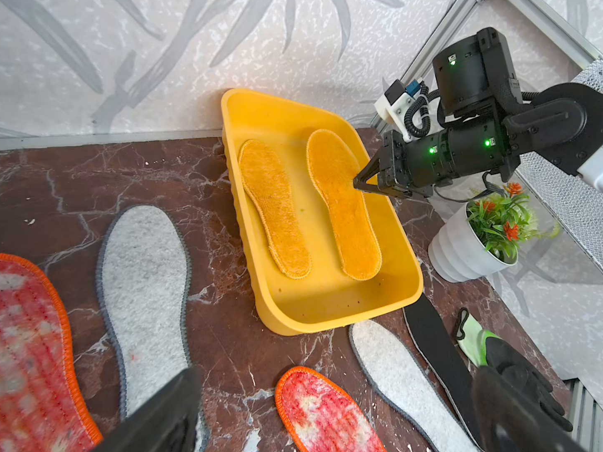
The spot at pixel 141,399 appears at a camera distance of 10.3 inches.
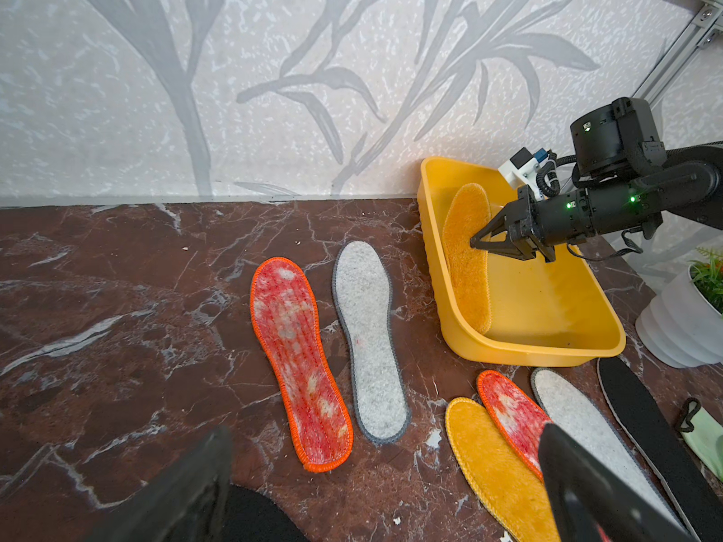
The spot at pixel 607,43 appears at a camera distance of 19.1 inches.
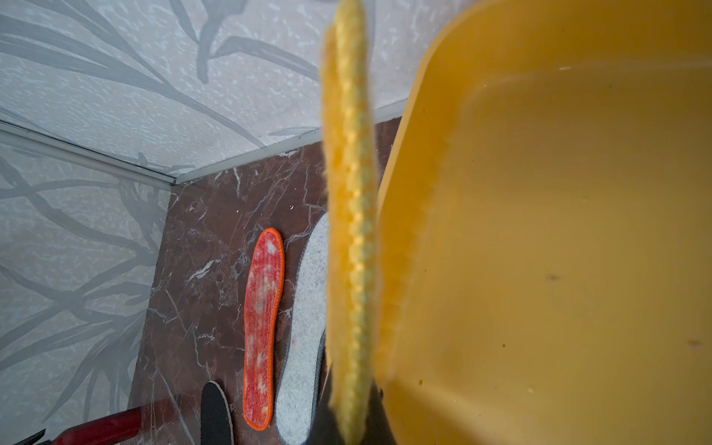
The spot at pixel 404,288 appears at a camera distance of 9.2 inches.
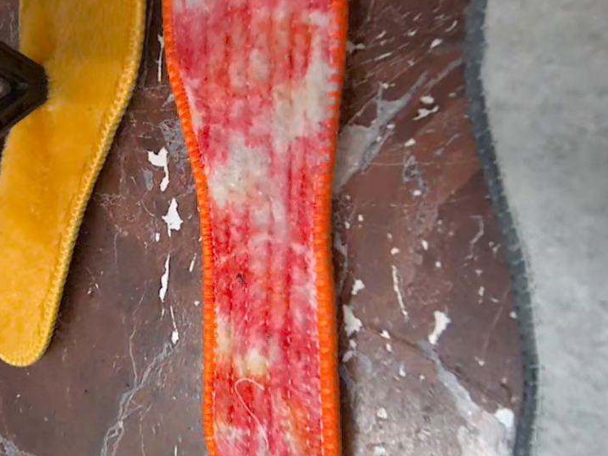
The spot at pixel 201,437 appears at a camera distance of 9.3 inches.
